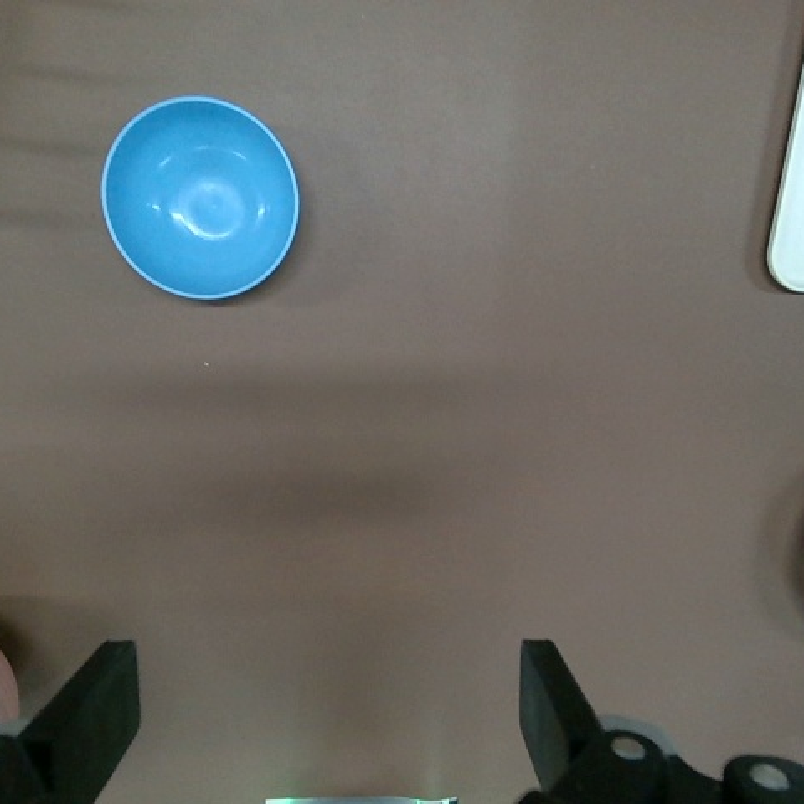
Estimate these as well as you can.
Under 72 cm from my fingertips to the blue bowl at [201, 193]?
Yes
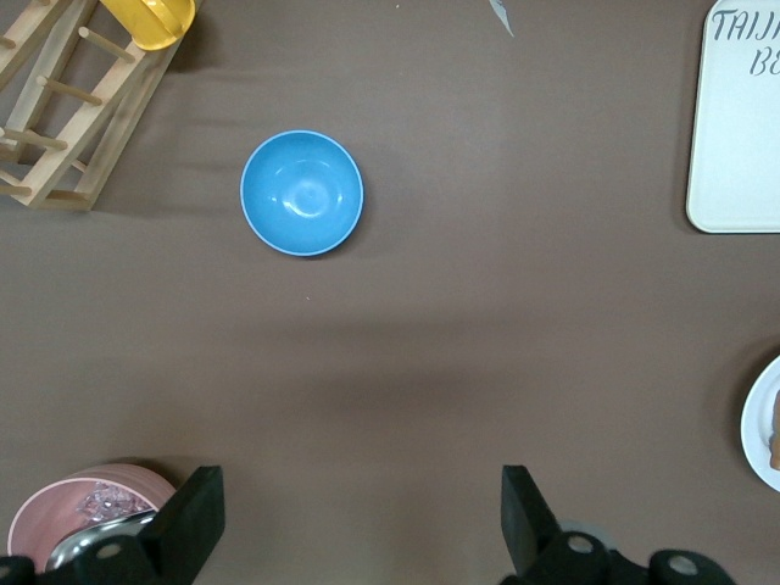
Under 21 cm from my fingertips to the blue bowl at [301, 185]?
No
